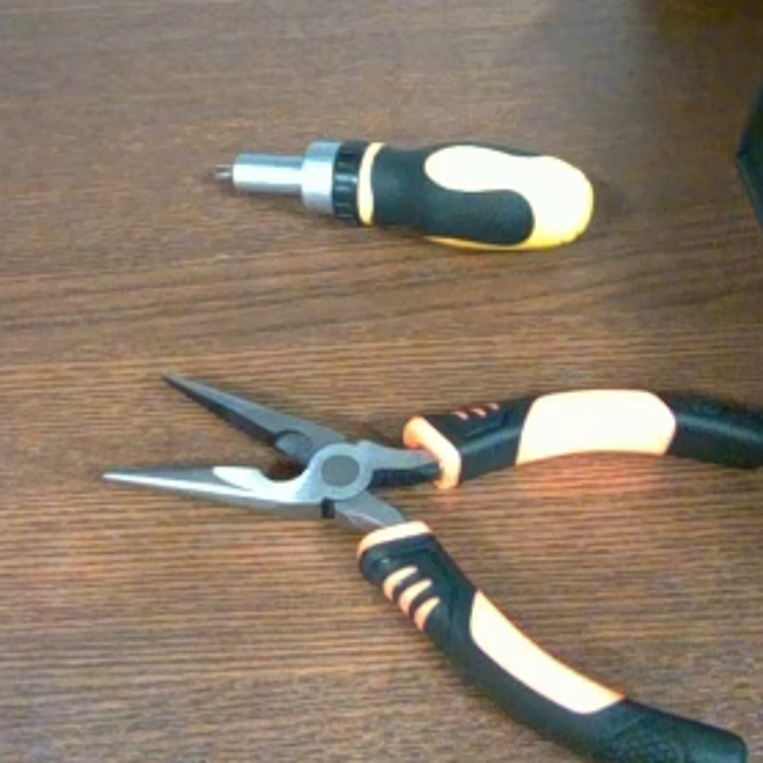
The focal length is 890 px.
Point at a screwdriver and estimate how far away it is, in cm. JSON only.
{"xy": [487, 196], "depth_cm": 25.1}
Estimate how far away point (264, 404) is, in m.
0.246
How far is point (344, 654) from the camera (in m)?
0.207
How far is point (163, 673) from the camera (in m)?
0.205
